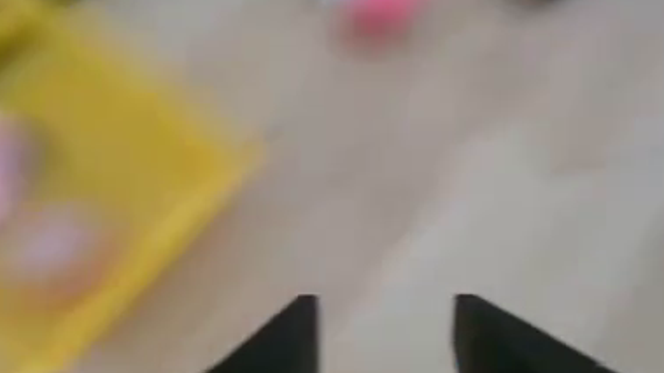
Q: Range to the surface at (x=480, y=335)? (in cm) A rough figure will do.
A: 9 cm
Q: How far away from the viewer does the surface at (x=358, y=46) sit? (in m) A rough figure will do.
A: 0.29 m
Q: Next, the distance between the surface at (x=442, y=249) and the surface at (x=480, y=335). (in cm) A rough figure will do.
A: 17 cm
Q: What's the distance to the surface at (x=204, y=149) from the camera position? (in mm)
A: 214 mm
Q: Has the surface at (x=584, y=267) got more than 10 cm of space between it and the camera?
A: yes
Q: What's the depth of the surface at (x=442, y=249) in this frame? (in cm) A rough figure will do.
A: 25 cm
